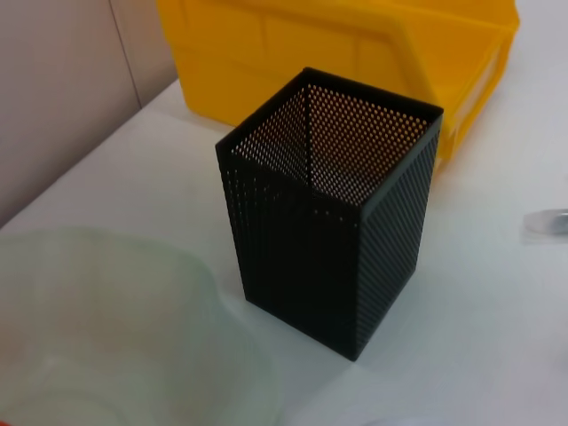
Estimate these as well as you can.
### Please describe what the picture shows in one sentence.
A black mesh container stands on a white surface in front of a yellow plastic bin, with a pale green translucent object at the left.

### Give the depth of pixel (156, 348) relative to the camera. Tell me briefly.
Roughly 11.1in.

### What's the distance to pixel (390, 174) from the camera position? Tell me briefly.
About 8.1in.

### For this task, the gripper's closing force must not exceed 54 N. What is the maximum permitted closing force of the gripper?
54 N

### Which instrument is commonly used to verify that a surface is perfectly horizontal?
A spirit level

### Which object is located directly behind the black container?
A yellow plastic bin

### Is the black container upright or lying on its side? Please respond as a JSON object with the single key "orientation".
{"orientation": "upright"}

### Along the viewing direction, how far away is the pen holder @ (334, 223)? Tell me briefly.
About 8.2in from the camera.

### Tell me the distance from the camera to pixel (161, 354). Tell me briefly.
Roughly 11.0in.

